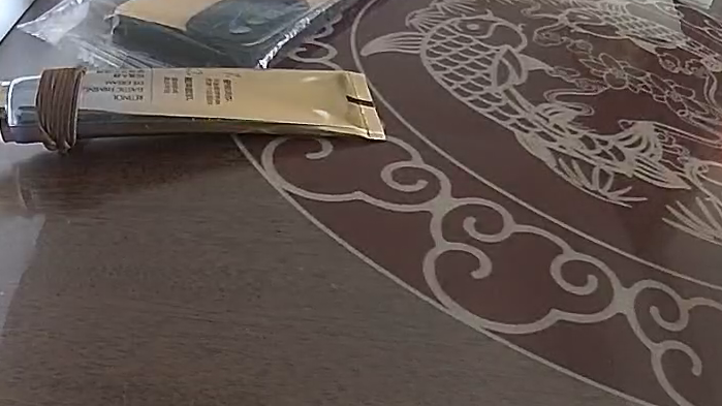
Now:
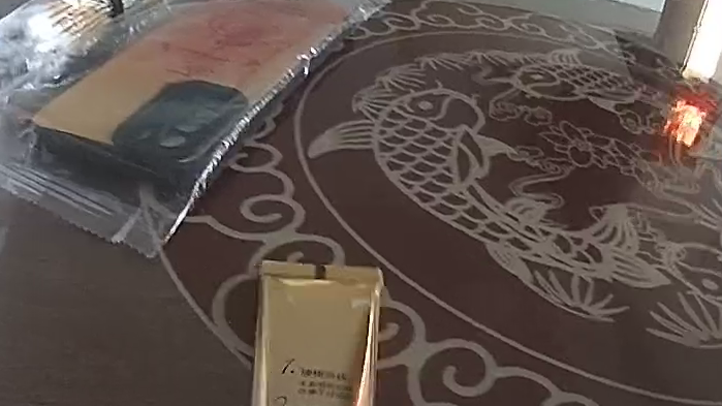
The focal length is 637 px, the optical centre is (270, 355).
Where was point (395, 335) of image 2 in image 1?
[422, 188]
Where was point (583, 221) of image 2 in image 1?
[610, 129]
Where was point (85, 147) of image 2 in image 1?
[162, 31]
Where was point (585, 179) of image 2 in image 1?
[617, 98]
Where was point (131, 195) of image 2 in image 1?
[200, 69]
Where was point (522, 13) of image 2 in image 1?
out of view
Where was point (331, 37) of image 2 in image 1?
out of view
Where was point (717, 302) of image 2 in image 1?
out of view
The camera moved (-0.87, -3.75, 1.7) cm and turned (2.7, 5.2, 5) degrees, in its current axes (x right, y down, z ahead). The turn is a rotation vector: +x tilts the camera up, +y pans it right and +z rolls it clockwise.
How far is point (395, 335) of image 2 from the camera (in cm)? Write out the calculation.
Same point in image 1: (422, 188)
Lens distortion: too large to triangulate
Depth ≈ 16.6 cm
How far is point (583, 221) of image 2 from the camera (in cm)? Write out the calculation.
Same point in image 1: (610, 129)
Lens distortion: too large to triangulate
Depth ≈ 19.9 cm
